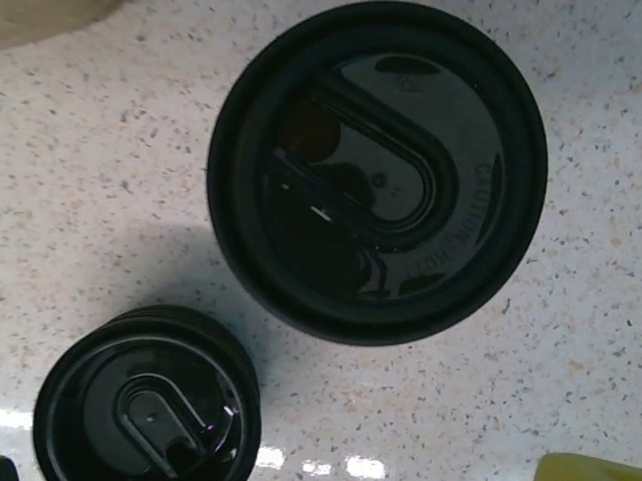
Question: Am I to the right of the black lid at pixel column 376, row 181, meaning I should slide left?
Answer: Nope

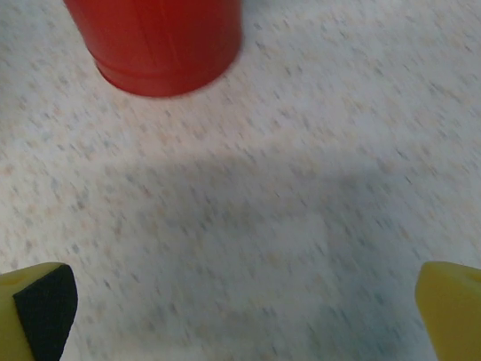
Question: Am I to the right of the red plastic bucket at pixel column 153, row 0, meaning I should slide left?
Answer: Yep

